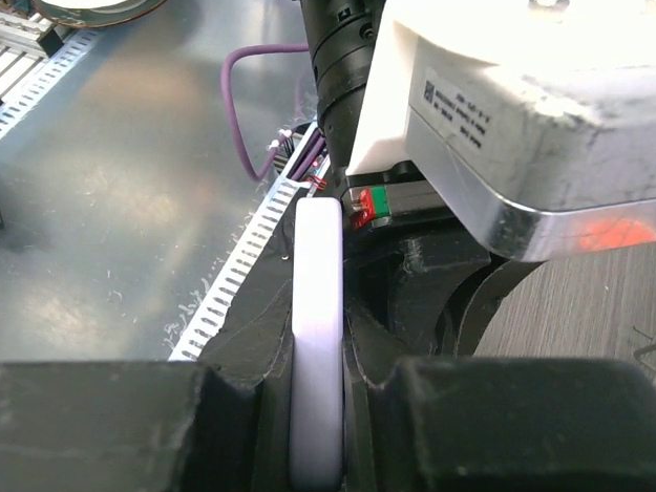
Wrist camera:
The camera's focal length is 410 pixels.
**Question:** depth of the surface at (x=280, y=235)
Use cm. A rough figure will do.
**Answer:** 42 centimetres

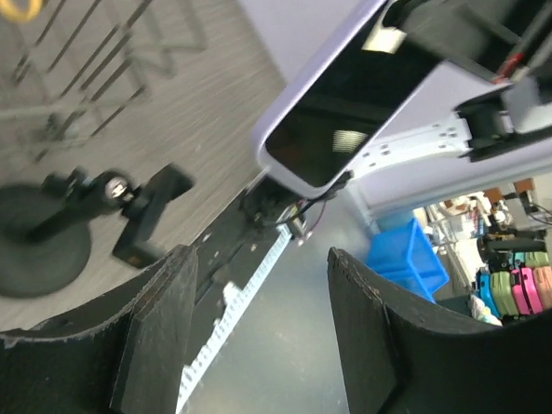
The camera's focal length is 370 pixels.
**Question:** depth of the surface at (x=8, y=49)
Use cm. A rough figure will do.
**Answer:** 38 centimetres

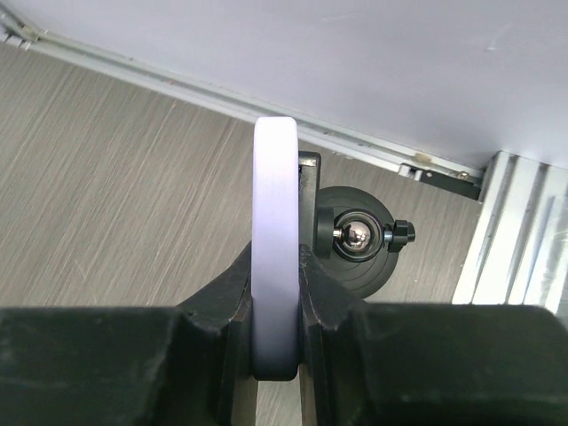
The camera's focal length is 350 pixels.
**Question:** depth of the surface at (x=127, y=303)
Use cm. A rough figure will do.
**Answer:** 38 centimetres

